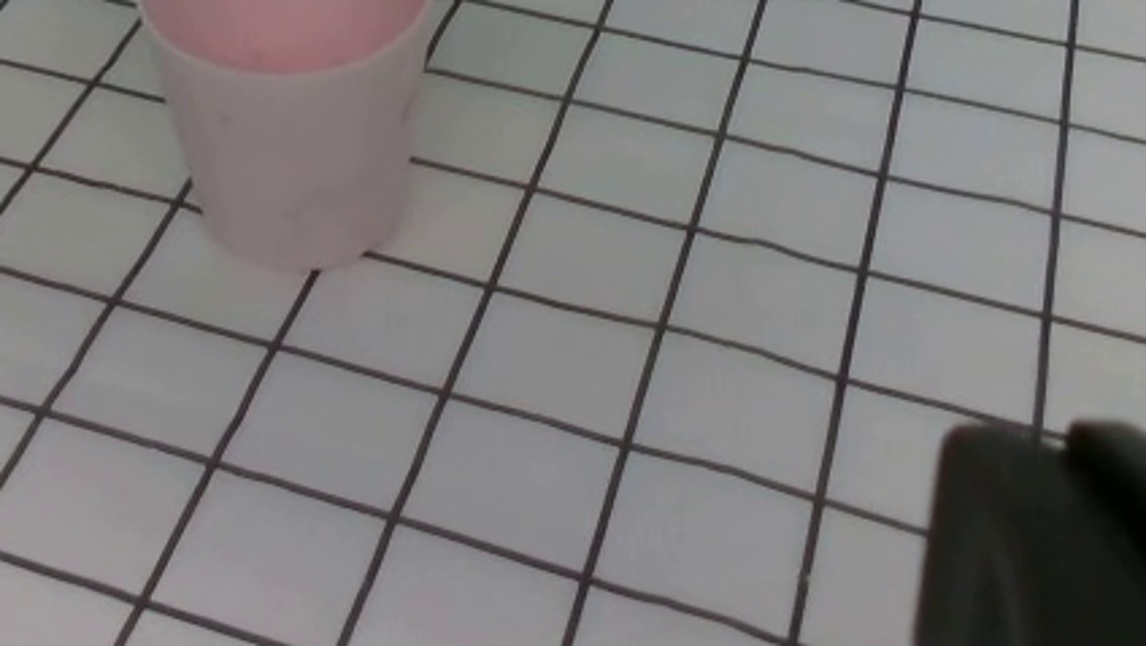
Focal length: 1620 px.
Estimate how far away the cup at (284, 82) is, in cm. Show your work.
Actual size ~ 6.5 cm
Edges: (163, 82), (417, 82)
Size in the image = 417 - 163 = 254 px
Distance from the camera = focal length * actual size / size in the image = 1620 * 6.5 / 254 = 41.5 cm
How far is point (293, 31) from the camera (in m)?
0.458
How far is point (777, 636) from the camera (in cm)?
37.4
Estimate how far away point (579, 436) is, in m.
0.412
